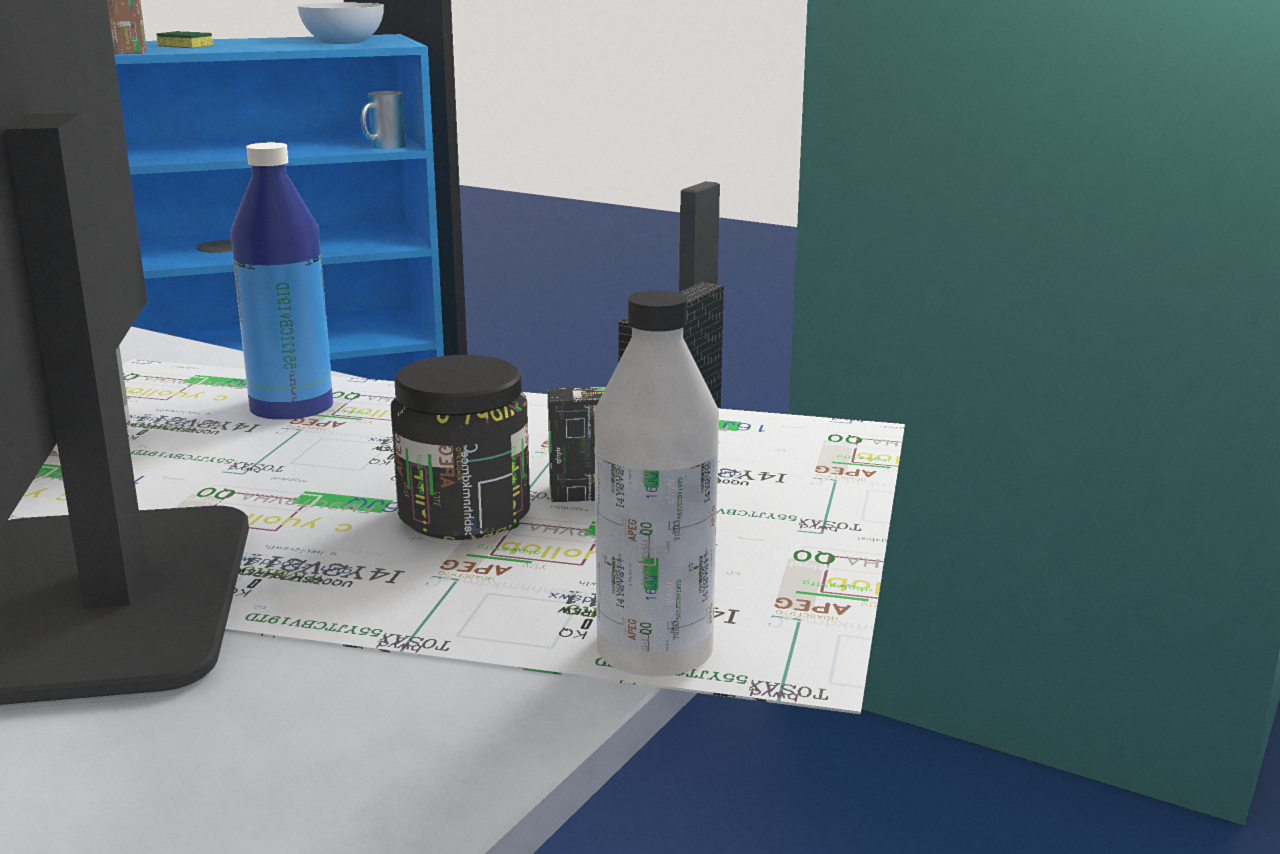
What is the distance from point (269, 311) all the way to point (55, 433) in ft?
1.094

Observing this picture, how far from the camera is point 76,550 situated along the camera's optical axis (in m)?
0.752

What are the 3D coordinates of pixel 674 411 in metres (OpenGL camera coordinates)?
(0.017, 0.008, -0.670)

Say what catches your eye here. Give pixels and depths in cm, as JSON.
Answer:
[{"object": "jar", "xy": [460, 446], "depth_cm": 84.4}]

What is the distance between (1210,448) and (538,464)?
1180mm

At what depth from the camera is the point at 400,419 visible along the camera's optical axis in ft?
2.800

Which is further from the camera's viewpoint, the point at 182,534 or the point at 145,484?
the point at 145,484

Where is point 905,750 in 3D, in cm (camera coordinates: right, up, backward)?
(42.3, -51.5, -213.6)

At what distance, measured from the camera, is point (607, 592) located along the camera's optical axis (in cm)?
71.4

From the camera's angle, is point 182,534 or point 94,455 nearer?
point 94,455

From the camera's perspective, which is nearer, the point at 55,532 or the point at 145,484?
the point at 55,532

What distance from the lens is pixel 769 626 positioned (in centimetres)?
76.9

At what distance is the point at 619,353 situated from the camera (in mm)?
2292

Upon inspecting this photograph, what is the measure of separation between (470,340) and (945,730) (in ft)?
7.769

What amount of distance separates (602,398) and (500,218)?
17.175ft

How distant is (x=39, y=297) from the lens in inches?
27.56

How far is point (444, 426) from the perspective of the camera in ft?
2.751

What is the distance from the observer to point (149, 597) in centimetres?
77.8
